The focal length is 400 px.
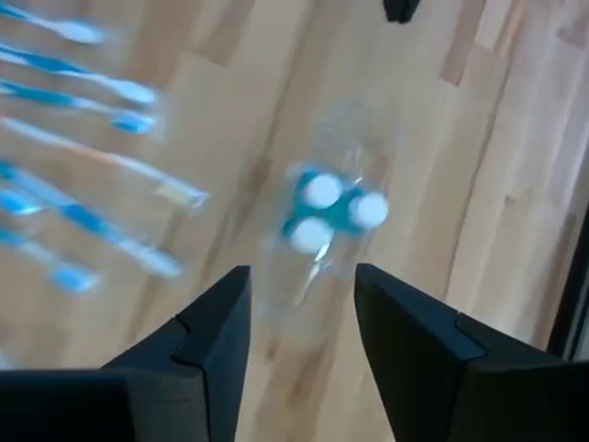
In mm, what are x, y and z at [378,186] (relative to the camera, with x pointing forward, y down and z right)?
(391, -34, 81)

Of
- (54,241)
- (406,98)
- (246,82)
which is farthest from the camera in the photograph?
(406,98)

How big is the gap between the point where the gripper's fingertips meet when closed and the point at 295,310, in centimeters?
27.0

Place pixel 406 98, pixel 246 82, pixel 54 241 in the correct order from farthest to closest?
pixel 406 98 > pixel 246 82 > pixel 54 241

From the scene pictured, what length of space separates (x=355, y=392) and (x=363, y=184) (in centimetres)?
19.8

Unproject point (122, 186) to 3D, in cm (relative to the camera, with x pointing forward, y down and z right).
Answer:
(33.8, -3.0, -15.0)

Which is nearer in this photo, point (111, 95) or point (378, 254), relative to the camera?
point (111, 95)

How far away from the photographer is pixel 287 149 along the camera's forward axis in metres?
0.372

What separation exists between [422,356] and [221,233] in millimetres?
300

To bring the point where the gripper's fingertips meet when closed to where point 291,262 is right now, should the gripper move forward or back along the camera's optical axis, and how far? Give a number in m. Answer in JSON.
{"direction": "forward", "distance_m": 0.262}

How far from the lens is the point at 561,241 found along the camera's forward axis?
17.12 inches

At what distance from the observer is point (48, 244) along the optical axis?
0.324 meters

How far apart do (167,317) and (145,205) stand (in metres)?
0.100

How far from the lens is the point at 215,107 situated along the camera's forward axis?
0.358 metres

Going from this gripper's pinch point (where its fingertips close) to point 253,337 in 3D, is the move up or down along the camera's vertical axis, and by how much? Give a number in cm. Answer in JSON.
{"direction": "down", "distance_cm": 8.8}

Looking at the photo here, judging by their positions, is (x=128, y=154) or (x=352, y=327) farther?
(x=352, y=327)

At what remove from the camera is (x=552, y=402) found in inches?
1.78

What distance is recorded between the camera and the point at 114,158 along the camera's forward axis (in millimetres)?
333

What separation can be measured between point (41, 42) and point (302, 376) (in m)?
0.373

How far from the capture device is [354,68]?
0.387m

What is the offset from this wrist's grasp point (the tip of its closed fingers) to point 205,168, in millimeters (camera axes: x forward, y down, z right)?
(246, -65, -85)

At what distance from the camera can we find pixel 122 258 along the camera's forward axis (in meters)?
0.338

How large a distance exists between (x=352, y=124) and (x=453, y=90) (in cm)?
11.4

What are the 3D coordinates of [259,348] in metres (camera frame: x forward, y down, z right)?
(0.364, 0.116, -0.032)

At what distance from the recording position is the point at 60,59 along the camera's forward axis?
0.327 m

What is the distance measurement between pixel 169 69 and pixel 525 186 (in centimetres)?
37.4

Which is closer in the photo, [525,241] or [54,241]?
[54,241]
